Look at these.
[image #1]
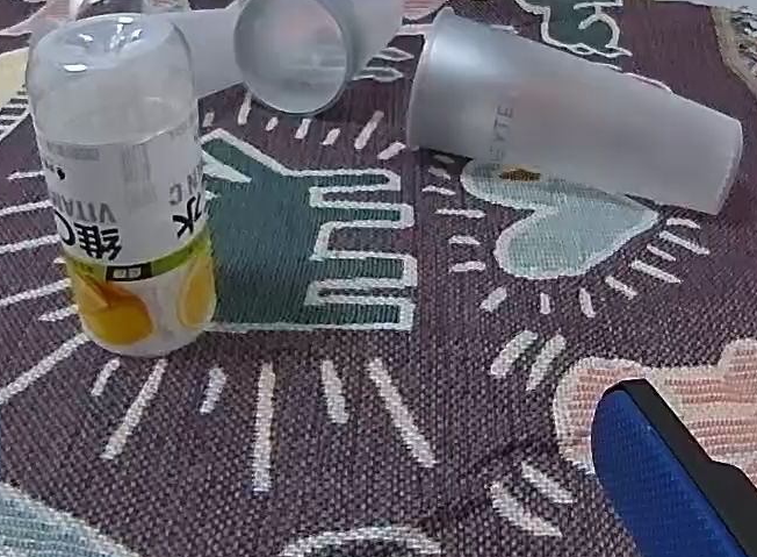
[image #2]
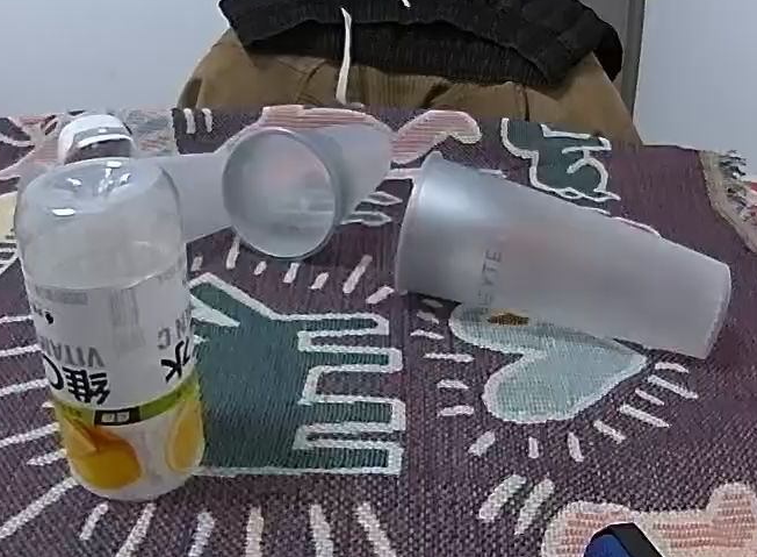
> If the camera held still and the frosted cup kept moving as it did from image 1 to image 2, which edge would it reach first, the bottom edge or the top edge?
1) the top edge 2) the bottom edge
2)
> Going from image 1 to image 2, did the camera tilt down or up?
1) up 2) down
1)
